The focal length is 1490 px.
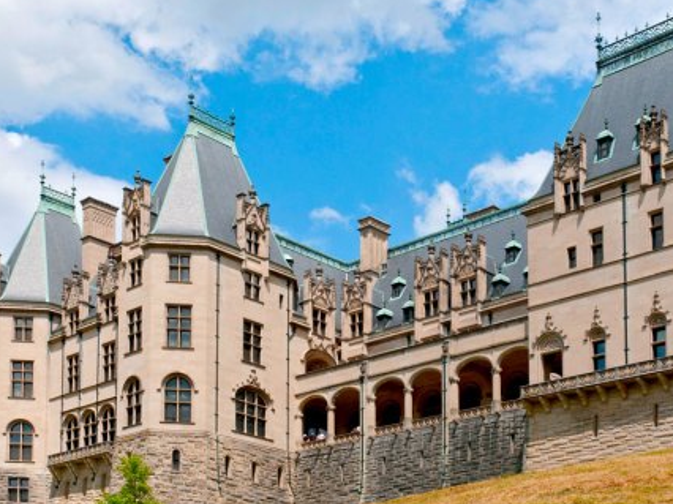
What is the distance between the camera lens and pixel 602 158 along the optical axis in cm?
6450

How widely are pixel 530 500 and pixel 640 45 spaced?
30.2m

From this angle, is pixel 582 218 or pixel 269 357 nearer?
pixel 582 218

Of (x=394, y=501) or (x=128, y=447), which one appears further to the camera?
(x=128, y=447)

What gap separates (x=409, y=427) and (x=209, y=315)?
36.8ft

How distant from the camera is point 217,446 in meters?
71.6

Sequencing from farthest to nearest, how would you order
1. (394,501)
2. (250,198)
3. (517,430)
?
(250,198) → (517,430) → (394,501)

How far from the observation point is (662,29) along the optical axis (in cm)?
6732

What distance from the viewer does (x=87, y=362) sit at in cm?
7814

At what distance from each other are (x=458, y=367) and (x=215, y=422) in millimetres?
12143

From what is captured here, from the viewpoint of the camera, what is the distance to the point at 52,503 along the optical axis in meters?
78.4

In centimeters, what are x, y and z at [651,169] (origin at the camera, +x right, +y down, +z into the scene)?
(1303, -340, 6139)

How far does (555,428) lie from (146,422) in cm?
2043

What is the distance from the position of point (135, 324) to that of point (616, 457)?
26938 millimetres

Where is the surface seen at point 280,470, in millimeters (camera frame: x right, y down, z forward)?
(-2828, 10998, 75295)

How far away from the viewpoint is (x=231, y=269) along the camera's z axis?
7472 centimetres

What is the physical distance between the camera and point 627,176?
203 ft

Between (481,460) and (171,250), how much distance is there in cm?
1870

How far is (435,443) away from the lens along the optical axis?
69.1 metres

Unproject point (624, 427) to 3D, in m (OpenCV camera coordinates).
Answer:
(11.50, 7.00, 59.23)

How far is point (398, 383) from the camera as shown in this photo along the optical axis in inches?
2927

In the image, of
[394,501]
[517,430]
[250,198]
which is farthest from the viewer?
[250,198]
